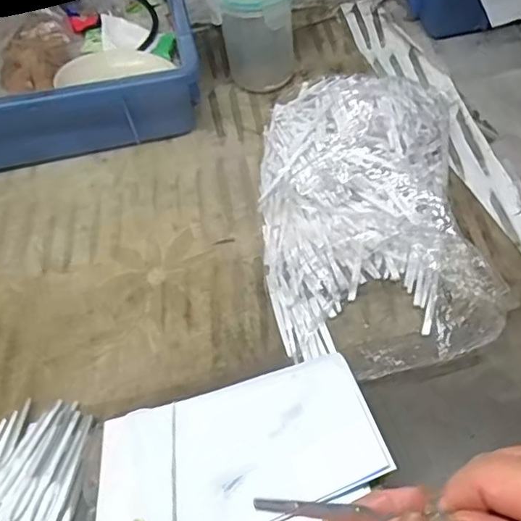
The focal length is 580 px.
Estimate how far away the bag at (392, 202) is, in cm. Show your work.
Opposite edges: (416, 82), (416, 352)
Physical span ≈ 21.3 cm
Span in the image = 352 − 82 = 270 px
Distance = focal length × physical span ÷ span in the image = 580 × 21.3 ÷ 270 = 45.8 cm
